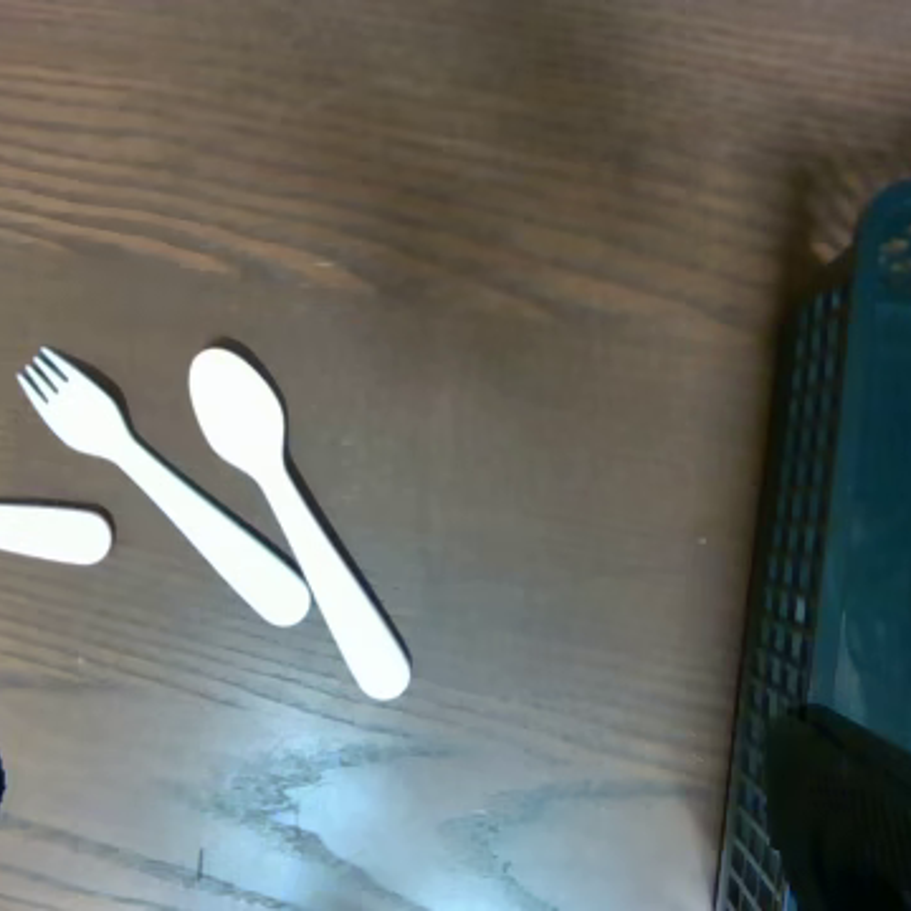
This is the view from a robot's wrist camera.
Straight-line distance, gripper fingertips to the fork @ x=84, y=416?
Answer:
roughly 284 millimeters
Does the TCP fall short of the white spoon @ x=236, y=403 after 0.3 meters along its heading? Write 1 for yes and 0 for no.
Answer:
0
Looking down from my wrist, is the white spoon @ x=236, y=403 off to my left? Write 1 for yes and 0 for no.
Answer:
1
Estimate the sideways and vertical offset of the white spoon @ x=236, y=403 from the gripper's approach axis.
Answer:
55 millimeters to the left / 59 millimeters down
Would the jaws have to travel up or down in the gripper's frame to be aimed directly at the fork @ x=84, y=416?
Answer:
down
